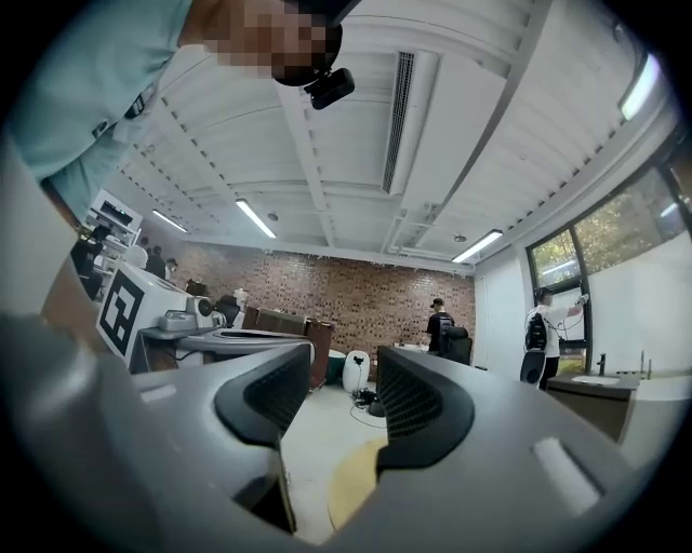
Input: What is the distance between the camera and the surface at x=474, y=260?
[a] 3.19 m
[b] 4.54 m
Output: a
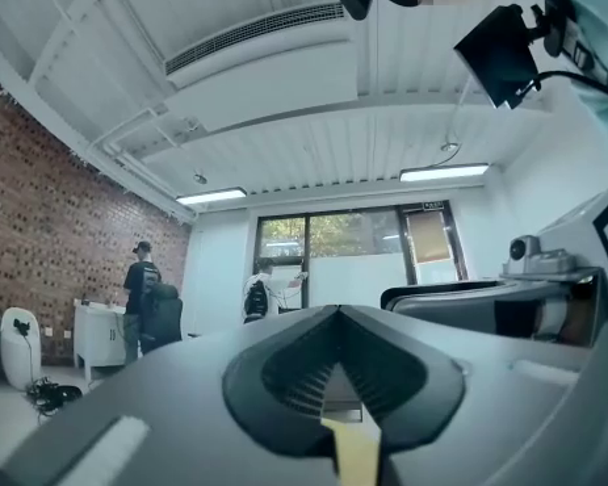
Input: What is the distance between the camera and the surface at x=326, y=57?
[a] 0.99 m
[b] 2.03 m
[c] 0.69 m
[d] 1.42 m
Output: a
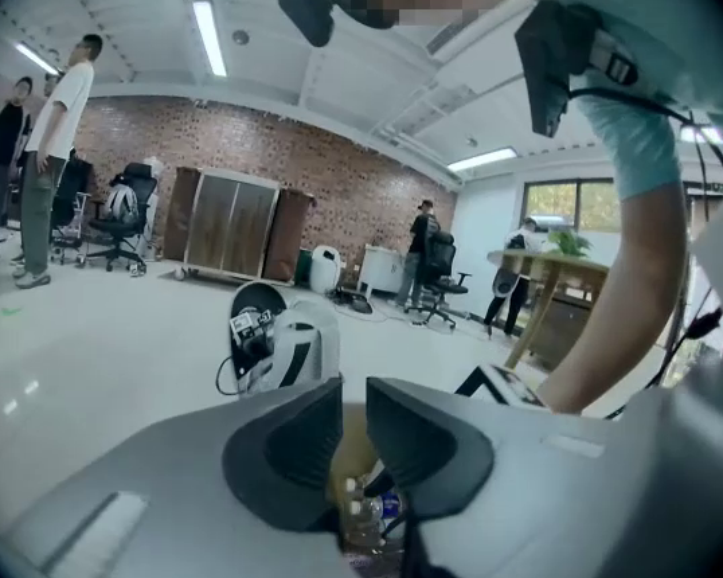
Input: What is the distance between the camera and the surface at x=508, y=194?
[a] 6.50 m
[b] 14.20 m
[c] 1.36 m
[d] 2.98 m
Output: d
